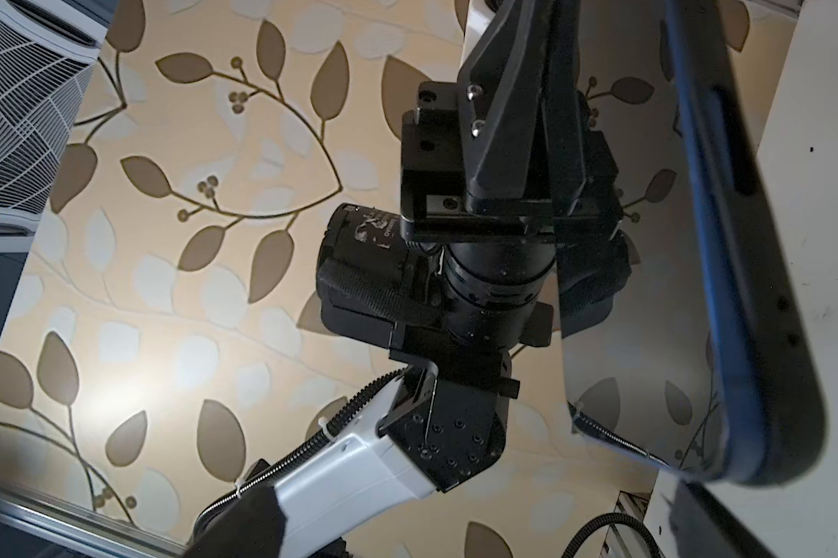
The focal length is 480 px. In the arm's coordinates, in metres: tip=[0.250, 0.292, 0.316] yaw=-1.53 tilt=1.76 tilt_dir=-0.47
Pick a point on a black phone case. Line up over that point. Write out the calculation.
Black phone case: at (771, 354)
Going straight down, the gripper lands: right of the image
Offset right in the image ≈ 0.046 m, after correcting for the viewing angle (in raw pixels, the point is left of the landing spot)
Offset up in the image ≈ -0.026 m
Image right, in the arm's axes = (cos(yaw), sin(yaw)) = (cos(-1.53), sin(-1.53)) = (0.041, -0.999)
Image up, in the arm's axes = (-sin(yaw), cos(yaw)) = (0.999, 0.041)
Move = offset right × image right + offset up × image up = 0.046 × (0.041, -0.999) + (-0.026) × (0.999, 0.041) = (-0.024, -0.047) m
Target = tip + move = (0.250, 0.292) + (-0.024, -0.047) = (0.226, 0.245) m
Length of the move = √((-0.024)² + (-0.047)²) = 0.053 m
Lined up already (within 0.02 m)? 0.053 ≥ 0.02, so no
